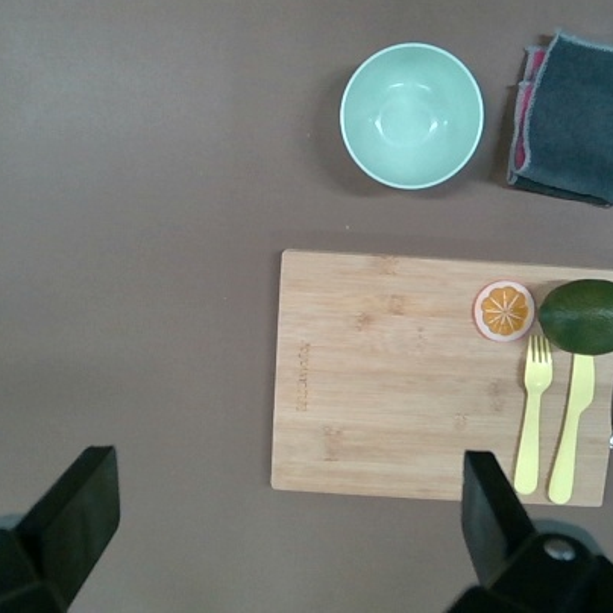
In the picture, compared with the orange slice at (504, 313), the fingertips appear lower.
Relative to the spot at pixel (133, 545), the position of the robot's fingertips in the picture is higher.
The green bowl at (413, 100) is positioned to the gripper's right.
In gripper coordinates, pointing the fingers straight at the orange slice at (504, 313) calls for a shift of 17.3 cm right and 4.2 cm down.
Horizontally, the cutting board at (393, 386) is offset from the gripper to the right.
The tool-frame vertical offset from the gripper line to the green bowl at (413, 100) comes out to 15.1 cm up.
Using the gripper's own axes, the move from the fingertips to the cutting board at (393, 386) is 7.1 cm right, 11.5 cm down and 38.6 cm forward.
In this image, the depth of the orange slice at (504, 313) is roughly 54.6 cm.
